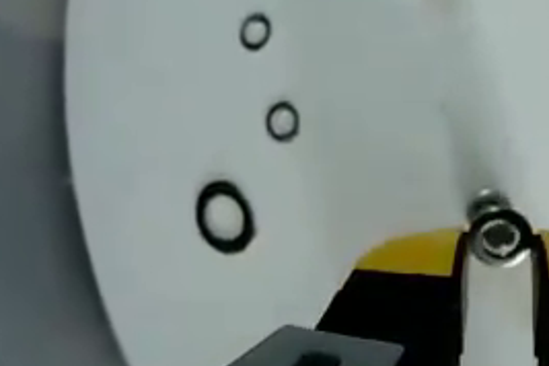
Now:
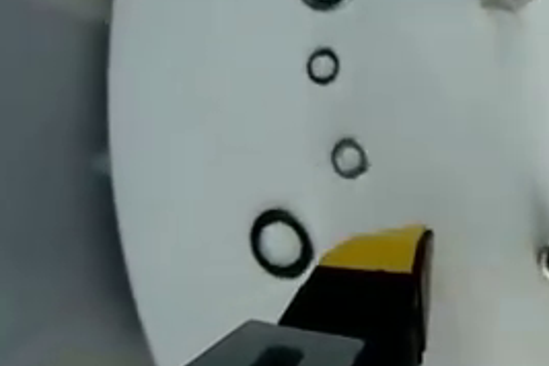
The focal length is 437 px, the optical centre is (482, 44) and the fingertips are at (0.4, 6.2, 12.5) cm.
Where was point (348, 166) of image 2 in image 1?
[283, 129]
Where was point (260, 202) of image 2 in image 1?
[203, 175]
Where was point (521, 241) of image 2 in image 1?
[451, 195]
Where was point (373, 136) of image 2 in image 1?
[305, 96]
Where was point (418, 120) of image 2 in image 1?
[348, 76]
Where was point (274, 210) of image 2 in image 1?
[216, 182]
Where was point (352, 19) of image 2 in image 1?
out of view
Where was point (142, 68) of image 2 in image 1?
[94, 59]
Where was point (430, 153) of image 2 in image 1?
[361, 109]
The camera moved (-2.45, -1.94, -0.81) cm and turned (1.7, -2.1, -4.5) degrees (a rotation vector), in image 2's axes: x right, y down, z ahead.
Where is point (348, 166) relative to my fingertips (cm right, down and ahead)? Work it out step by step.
In image 1: (283, 129)
Lens distortion: too large to triangulate
Depth by eye ≈ 19.1 cm
Right of the camera ≈ -6.2 cm
Down from the camera ≈ 5.7 cm
From the fingertips = (right, down, depth) − fingertips = (-6.2, 5.7, 19.1) − (0.4, 6.2, 12.5) = (-6.6, -0.5, 6.6) cm
Is that point where the fingertips would close? no
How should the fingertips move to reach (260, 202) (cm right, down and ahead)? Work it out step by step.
In image 1: (203, 175)
Lens distortion: too large to triangulate
Depth by eye ≈ 18.3 cm
Right of the camera ≈ -10.8 cm
Down from the camera ≈ 7.7 cm
From the fingertips = (right, down, depth) − fingertips = (-10.8, 7.7, 18.3) − (0.4, 6.2, 12.5) = (-11.2, 1.5, 5.8) cm
Is that point where the fingertips would close? no
